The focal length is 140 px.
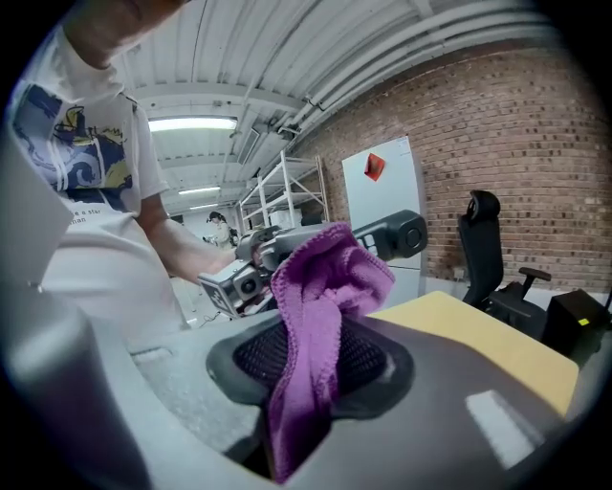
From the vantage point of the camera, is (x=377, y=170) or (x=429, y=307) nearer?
(x=429, y=307)

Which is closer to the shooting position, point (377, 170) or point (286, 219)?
point (377, 170)

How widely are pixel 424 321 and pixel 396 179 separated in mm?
773

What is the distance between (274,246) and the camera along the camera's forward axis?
163 mm

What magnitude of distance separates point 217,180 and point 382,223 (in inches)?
195.41

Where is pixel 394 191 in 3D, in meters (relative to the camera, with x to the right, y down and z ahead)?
(0.531, -0.300, 0.797)

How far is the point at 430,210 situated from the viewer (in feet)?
3.469

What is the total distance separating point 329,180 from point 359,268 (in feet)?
6.706

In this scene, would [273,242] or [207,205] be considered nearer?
[273,242]

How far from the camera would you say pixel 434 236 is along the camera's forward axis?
1076 millimetres

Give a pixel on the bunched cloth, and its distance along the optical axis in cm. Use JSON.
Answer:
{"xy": [320, 286], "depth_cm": 10.4}

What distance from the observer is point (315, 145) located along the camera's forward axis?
198.1 centimetres

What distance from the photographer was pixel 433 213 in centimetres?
104.4

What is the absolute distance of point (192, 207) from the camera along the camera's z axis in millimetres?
4114

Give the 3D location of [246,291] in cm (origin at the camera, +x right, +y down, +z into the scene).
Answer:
(-6.6, 5.4, 14.1)

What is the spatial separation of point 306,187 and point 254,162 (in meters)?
1.455

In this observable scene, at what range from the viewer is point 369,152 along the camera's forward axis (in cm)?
84.0

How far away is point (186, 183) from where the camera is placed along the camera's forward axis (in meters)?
3.257
